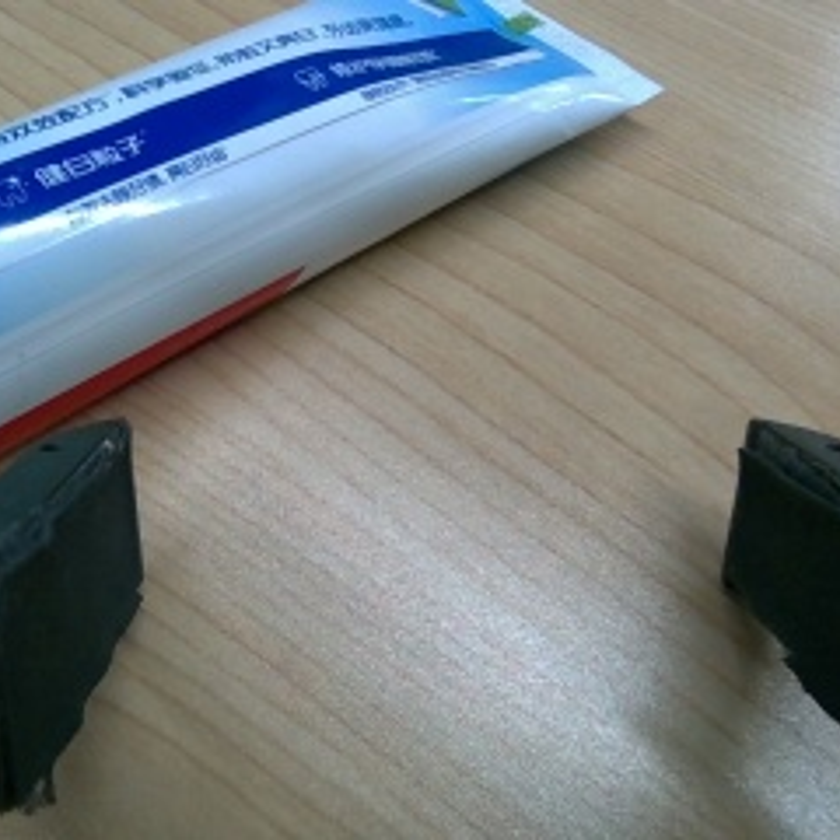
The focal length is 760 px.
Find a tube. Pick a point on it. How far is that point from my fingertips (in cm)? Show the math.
Where the fingertips would meet: at (426, 463), depth ≈ 11.2 cm
Tube: at (152, 194), depth ≈ 10.1 cm
Forward = object depth - fingertip depth = 10.1 - 11.2 = -1.1 cm
Right of the fingertips ≈ -3.7 cm
Down from the fingertips ≈ -3.7 cm
Straight-line distance = sqrt(forward^2 + right^2 + down^2) = sqrt((-1.1)^2 + (-3.7)^2 + (-3.7)^2) = 5.3 cm
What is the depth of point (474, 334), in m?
0.123
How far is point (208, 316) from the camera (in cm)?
11.1
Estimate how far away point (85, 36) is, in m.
0.160
